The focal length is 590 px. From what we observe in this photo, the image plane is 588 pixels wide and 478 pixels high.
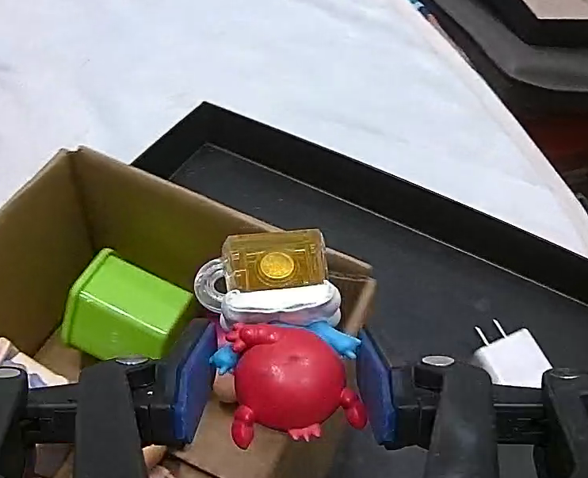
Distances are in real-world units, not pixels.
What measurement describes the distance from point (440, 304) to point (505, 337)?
1.85 inches

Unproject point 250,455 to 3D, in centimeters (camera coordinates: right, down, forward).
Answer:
(-2.0, 9.8, 25.5)

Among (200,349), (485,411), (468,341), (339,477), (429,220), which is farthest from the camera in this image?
(429,220)

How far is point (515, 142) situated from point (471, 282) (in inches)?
5.59

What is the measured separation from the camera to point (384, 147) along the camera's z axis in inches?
16.05

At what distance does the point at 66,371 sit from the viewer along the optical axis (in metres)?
0.272

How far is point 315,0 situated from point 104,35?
206 millimetres

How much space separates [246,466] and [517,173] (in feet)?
0.900

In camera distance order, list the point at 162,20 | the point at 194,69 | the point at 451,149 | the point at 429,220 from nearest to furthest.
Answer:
the point at 429,220, the point at 451,149, the point at 194,69, the point at 162,20

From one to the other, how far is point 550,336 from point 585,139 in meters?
0.477

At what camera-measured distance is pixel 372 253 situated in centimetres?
34.9

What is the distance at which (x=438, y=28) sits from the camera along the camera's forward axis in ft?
1.846

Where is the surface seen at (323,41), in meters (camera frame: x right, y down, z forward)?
(0.026, -0.171, 0.494)

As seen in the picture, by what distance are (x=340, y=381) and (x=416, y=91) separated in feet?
1.214

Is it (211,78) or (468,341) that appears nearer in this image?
(468,341)

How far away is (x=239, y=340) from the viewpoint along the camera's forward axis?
0.419ft

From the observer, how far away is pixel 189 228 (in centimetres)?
24.7

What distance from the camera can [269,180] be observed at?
38.1cm

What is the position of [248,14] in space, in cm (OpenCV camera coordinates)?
(-4.2, -20.7, 51.8)

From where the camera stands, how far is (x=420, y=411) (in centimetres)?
9.2

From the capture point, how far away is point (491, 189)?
0.386 metres

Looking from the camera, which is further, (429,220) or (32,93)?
(32,93)

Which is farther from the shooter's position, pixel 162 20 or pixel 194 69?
pixel 162 20
